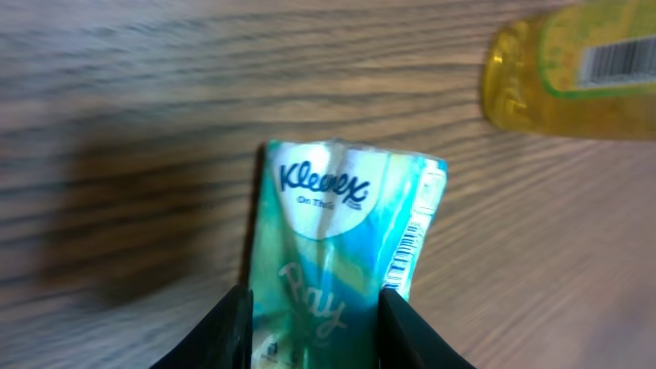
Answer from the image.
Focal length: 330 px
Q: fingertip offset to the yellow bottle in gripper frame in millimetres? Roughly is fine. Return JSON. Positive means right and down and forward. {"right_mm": 101, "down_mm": -55, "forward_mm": 71}
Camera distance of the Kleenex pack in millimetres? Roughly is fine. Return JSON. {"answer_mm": 84}
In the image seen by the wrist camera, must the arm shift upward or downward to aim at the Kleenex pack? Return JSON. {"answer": "up"}
